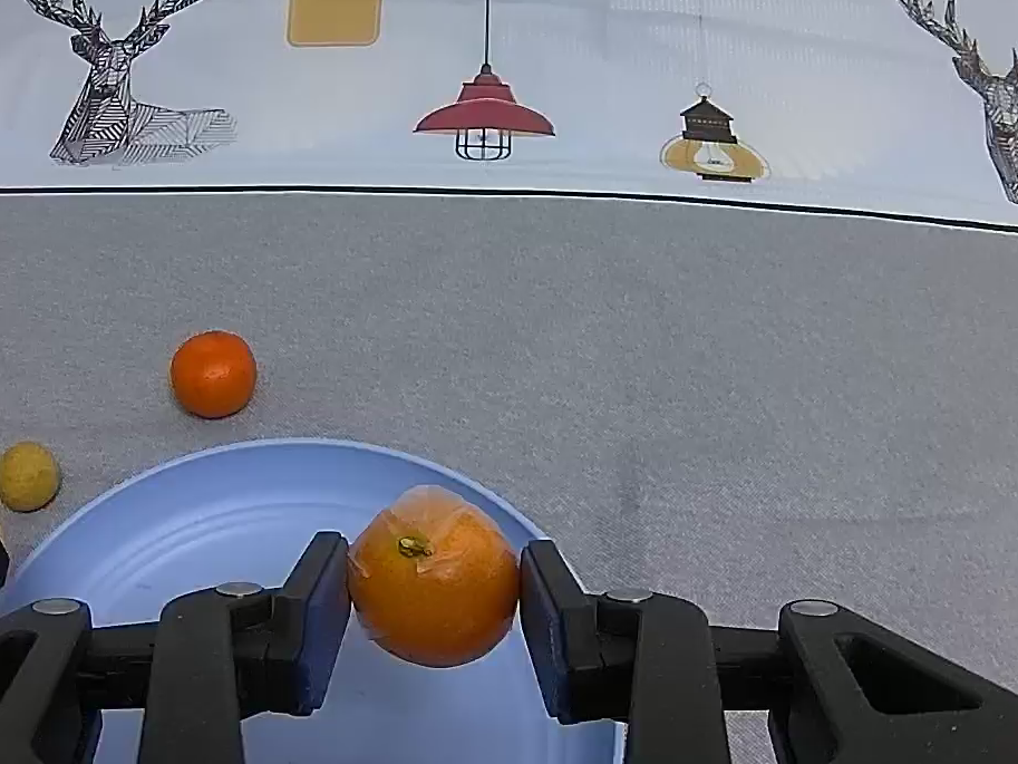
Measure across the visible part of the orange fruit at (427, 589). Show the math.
Real size ≈ 2.9 cm
Edges: (381, 645), (488, 518)
Size in pixels = √((488 − 381)² + (645 − 518)²) = 166 px
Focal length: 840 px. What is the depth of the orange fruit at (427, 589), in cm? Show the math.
Depth = focal length × real size / size in pixels = 840 × 2.9 / 166 = 14.7 cm
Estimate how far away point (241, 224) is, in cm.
43.3
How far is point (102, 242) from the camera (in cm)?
42.8
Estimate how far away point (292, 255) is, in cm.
41.4
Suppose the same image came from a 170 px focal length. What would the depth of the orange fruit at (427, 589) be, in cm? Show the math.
Depth = focal length × real size / size in pixels = 170 × 2.9 / 166 = 3.0 cm
